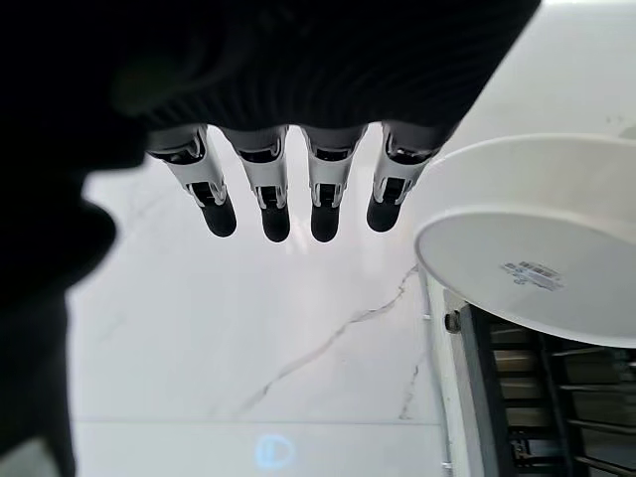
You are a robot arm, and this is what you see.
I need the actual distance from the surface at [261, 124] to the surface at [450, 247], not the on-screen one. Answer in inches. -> 8.8
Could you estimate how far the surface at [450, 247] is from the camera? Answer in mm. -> 250
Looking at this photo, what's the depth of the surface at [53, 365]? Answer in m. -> 0.155
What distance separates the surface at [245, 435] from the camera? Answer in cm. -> 53.9
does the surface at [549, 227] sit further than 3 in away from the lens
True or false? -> True.
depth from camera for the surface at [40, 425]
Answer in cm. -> 17.9
